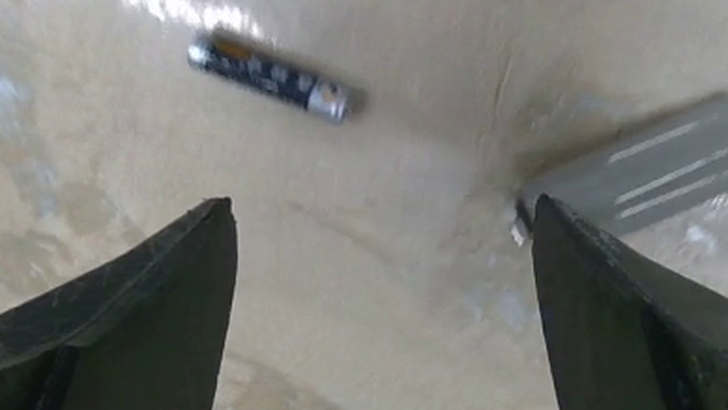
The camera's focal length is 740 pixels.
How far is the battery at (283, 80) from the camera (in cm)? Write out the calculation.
Actual span ≈ 4.3 cm
Endpoints: (192, 44), (350, 107)
Apparent span = √((350 − 192)² + (107 − 44)²) = 170 px
Distance = focal length × actual span ÷ apparent span = 740 × 4.3 ÷ 170 = 18.7 cm
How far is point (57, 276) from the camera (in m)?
0.230
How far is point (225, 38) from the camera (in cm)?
19.1
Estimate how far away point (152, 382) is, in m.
0.095
